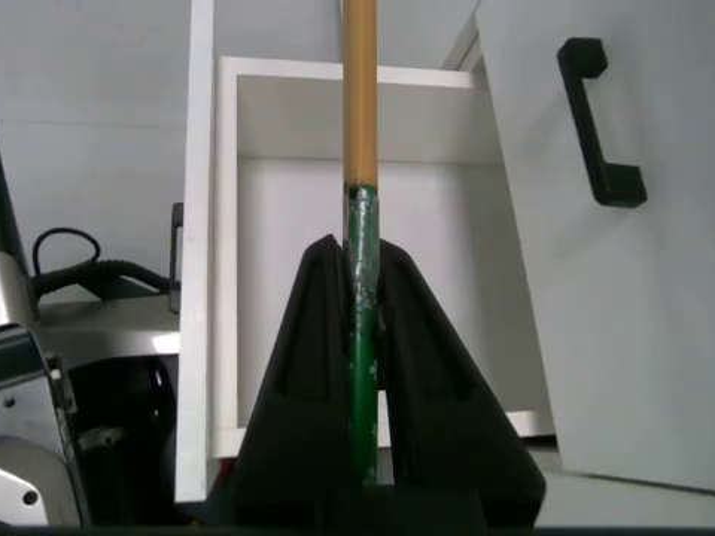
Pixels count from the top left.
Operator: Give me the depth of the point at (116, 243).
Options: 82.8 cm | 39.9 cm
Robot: 82.8 cm
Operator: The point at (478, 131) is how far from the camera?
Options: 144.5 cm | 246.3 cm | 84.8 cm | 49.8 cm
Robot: 49.8 cm
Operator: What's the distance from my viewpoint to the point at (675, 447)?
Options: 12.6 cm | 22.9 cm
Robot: 22.9 cm
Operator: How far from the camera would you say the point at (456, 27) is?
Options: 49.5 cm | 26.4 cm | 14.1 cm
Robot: 49.5 cm
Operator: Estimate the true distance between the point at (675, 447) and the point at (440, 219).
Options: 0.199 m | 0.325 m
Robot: 0.325 m
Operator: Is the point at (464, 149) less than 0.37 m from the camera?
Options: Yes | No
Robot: No
